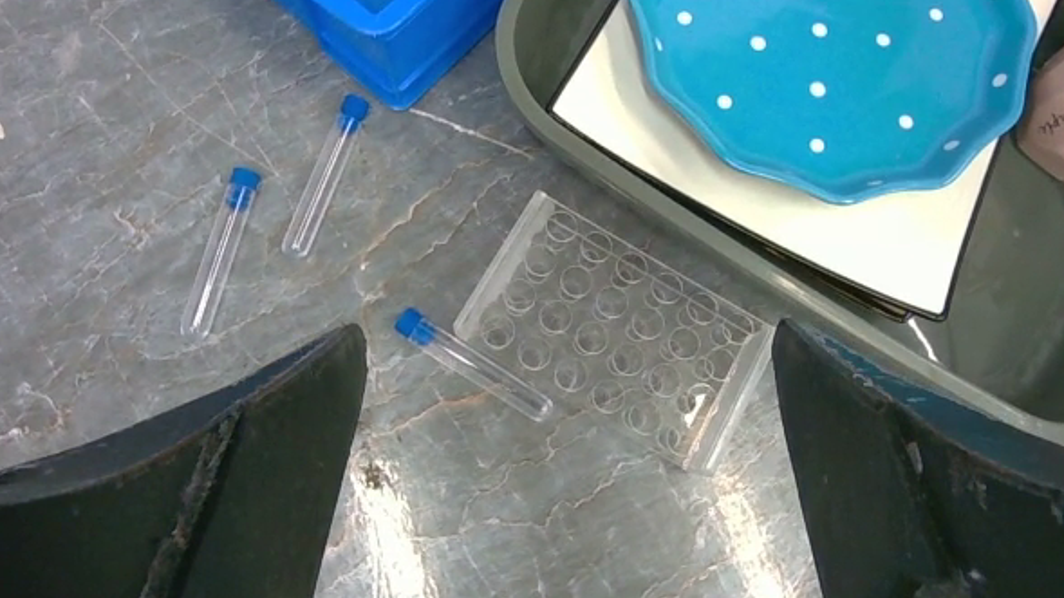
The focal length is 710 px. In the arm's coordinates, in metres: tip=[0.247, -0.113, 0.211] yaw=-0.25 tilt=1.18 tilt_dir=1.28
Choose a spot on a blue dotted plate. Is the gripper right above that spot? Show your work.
Blue dotted plate: pixel (833, 13)
Going straight down, the gripper lands at: (531, 411)
Error right in the image: about 0.146 m
Error up in the image: about 0.192 m
Image right, in the arm's axes = (cos(yaw), sin(yaw)) = (cos(-0.25), sin(-0.25)) = (0.969, -0.247)
Image up, in the arm's axes = (-sin(yaw), cos(yaw)) = (0.247, 0.969)
Move = error right * image right + error up * image up = 0.146 * (0.969, -0.247) + 0.192 * (0.247, 0.969) = (0.189, 0.150) m
Target = tip + move = (0.247, -0.113) + (0.189, 0.150) = (0.436, 0.037) m
Distance to move = sqrt(0.189^2 + 0.150^2) = 0.241 m
Lined up (within 0.02 m)? 0.241 >= 0.02, so no
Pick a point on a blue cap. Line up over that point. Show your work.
Blue cap: pixel (412, 324)
Going straight down, the gripper lands at: (531, 411)
Error right in the image: about -0.058 m
Error up in the image: about 0.040 m
Image right, in the arm's axes = (cos(yaw), sin(yaw)) = (cos(-0.25), sin(-0.25)) = (0.969, -0.247)
Image up, in the arm's axes = (-sin(yaw), cos(yaw)) = (0.247, 0.969)
Move = error right * image right + error up * image up = -0.058 * (0.969, -0.247) + 0.040 * (0.247, 0.969) = (-0.046, 0.053) m
Target = tip + move = (0.247, -0.113) + (-0.046, 0.053) = (0.201, -0.060) m
Distance to move = sqrt((-0.046)^2 + 0.053^2) = 0.070 m
Lined up before moving (within 0.02 m)? 0.070 >= 0.02, so no
